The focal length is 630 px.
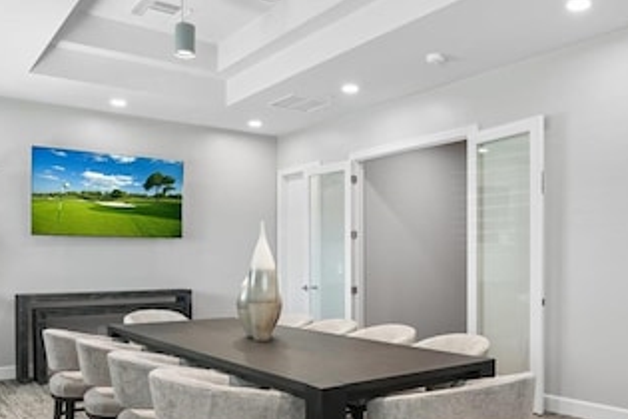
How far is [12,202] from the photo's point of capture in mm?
6924

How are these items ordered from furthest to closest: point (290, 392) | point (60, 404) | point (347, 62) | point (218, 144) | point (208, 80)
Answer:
point (218, 144)
point (208, 80)
point (347, 62)
point (60, 404)
point (290, 392)

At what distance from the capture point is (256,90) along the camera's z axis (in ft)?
20.6

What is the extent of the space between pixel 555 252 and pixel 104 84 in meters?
4.35

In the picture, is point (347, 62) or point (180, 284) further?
point (180, 284)

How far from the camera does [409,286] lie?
7.49 m

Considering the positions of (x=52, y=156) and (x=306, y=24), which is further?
(x=52, y=156)

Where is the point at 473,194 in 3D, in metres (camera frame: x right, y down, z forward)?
(1.41, -0.13, 5.37)

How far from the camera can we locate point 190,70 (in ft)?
21.1

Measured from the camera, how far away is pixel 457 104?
18.7ft

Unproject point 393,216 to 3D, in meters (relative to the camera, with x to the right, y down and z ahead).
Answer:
(0.98, 0.09, 7.45)

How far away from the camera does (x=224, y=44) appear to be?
247 inches

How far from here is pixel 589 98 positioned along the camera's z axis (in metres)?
4.59

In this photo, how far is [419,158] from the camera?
764cm

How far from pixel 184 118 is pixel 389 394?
5398mm

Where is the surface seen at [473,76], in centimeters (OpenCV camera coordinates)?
(144, -117, 555)

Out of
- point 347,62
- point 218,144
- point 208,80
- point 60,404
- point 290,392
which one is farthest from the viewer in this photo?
point 218,144

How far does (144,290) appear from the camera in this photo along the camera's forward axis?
7432mm

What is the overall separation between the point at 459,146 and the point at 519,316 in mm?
2973

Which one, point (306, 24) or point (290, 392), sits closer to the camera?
point (290, 392)

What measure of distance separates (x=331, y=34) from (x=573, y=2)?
1.93m

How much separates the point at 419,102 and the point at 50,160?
12.7 feet

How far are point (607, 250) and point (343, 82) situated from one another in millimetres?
2784
